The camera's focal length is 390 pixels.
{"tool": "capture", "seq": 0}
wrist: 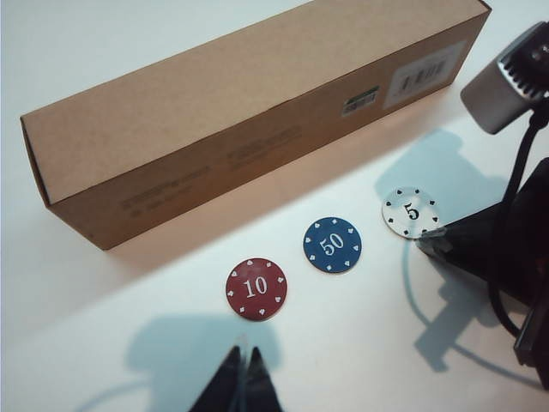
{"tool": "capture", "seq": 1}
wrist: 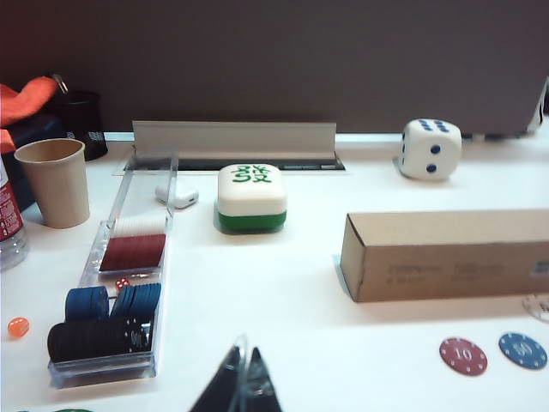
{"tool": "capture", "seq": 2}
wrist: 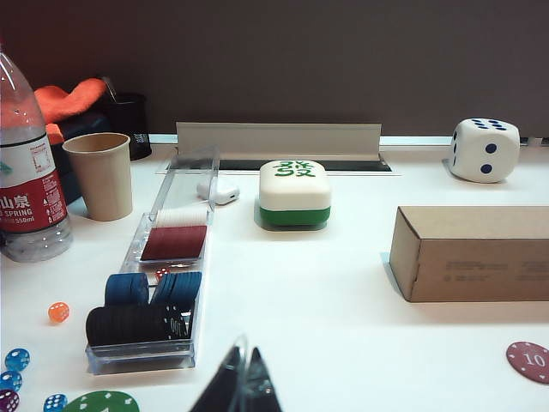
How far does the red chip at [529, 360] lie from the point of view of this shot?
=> 29.9 cm
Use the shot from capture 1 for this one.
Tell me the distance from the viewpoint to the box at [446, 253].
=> 37.6 cm
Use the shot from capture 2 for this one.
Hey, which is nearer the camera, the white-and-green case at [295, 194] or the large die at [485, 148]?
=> the white-and-green case
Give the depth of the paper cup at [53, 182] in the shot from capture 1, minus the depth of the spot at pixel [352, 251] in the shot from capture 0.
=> 19.3 cm
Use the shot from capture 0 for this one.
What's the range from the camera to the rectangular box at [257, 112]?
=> 22.1 cm
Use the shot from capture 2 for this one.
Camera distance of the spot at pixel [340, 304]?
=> 35.5 cm
